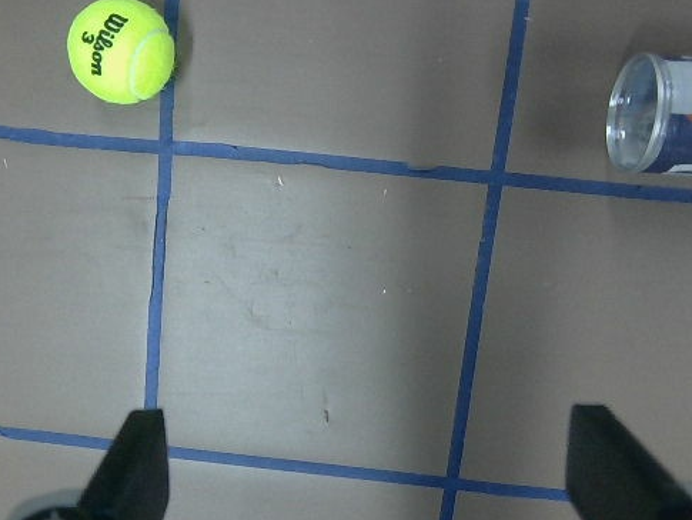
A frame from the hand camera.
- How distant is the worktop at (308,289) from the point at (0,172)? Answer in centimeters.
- 24.1 cm.
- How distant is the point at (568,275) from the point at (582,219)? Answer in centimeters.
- 4.1 cm.
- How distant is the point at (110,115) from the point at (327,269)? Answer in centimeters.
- 19.1 cm.
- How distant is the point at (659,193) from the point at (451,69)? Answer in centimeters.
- 17.2 cm.
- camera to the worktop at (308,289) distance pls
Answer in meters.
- 0.493 m.
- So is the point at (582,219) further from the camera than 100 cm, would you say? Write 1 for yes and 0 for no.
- 0
